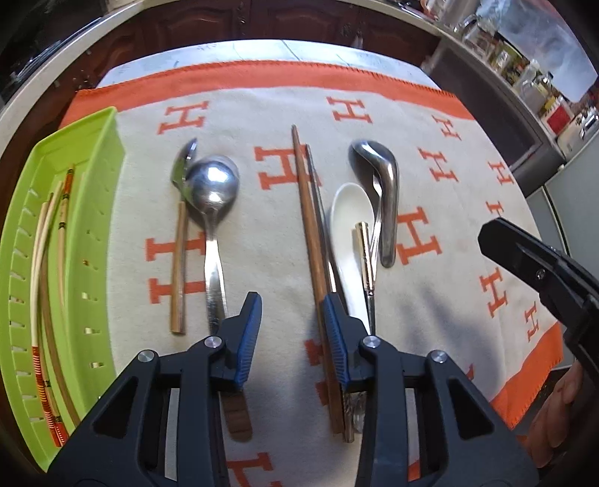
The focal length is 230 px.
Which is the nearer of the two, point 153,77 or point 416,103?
point 153,77

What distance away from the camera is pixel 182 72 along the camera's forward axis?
22.0 cm

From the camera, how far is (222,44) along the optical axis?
0.28m

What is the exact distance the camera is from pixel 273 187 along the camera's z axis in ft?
0.55

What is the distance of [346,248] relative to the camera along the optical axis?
144 millimetres

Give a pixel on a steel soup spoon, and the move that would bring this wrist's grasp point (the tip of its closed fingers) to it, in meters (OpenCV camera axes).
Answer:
(385, 180), offset (0.070, -0.077, 0.031)

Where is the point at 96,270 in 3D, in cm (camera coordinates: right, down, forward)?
(-12.9, 2.3, 10.8)

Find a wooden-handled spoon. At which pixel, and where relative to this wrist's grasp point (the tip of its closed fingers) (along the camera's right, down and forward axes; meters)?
(178, 262), offset (-0.072, -0.018, 0.001)

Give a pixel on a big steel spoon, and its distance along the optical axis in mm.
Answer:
(212, 184), 146 mm

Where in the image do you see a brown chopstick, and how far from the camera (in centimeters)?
(308, 224), 15.6 centimeters

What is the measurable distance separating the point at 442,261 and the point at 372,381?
0.14 metres

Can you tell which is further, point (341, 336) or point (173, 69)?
point (173, 69)

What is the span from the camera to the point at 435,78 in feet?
2.12

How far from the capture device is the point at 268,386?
113 mm

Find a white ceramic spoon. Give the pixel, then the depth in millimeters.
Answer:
(346, 213), 150 millimeters

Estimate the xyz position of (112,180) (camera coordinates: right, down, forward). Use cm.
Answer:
(-14.6, -4.5, 13.9)

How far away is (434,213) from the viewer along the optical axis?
0.18 m

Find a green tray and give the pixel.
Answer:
[93, 157]

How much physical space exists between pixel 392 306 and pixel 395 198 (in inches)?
3.12

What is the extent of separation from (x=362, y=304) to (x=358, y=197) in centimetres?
7.2

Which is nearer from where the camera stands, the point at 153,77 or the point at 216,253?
the point at 216,253

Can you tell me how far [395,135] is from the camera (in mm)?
219

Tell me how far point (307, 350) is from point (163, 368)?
0.279 ft
